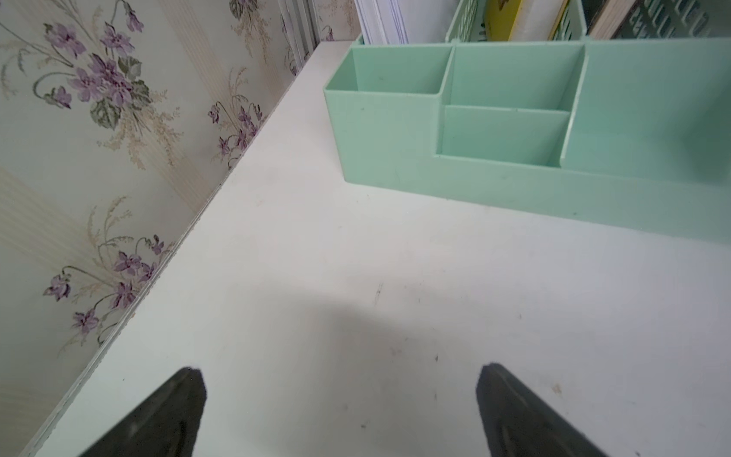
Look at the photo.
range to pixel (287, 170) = 30 cm.
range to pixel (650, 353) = 17 cm.
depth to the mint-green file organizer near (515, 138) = 22 cm.
